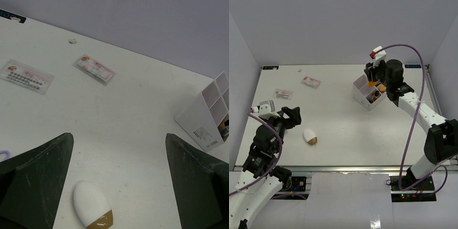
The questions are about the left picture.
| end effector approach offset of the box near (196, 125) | 24.2 centimeters |
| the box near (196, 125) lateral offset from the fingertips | 20.9 centimeters right |
